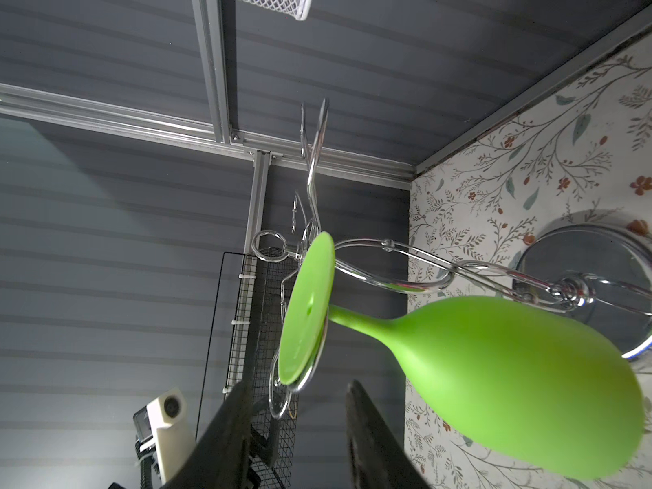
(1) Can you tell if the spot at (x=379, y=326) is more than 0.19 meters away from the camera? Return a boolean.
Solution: false
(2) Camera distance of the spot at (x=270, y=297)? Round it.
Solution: 60 centimeters
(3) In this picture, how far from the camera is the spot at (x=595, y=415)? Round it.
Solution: 13 centimeters
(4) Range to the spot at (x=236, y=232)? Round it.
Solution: 60 centimeters
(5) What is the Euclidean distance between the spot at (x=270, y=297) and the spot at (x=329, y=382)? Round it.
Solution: 22 centimeters
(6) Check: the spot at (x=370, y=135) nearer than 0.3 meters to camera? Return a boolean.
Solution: false
